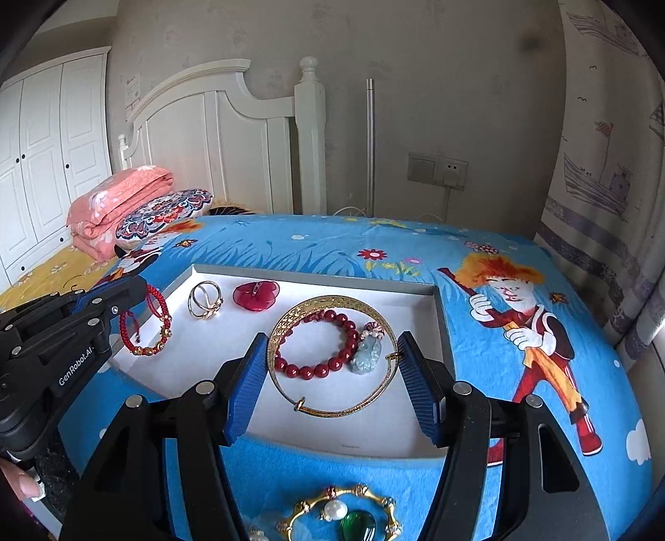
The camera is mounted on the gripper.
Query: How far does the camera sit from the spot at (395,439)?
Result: 14.6 cm
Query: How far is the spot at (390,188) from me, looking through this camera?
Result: 73.8 cm
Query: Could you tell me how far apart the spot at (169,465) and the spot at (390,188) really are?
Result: 79.5 cm
